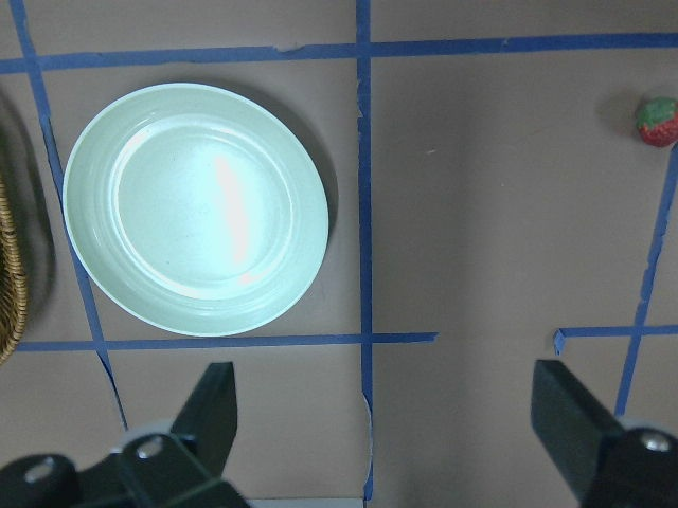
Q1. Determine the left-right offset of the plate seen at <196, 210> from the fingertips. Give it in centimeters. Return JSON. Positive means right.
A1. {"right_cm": -13.4}

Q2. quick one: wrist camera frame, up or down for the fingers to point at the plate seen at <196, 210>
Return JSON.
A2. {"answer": "up"}

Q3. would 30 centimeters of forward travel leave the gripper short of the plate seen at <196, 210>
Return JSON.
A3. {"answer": false}

